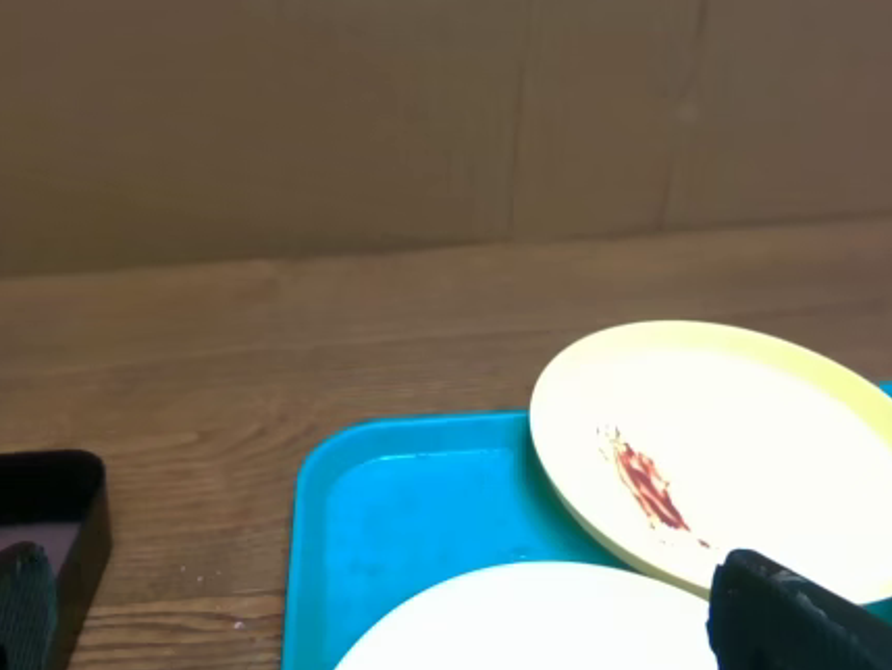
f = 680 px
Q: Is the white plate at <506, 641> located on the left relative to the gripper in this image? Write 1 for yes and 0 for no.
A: 0
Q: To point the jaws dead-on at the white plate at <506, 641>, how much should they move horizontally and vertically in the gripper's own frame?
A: 48 millimeters to the right, 149 millimeters down
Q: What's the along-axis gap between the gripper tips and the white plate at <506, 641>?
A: About 114 millimeters
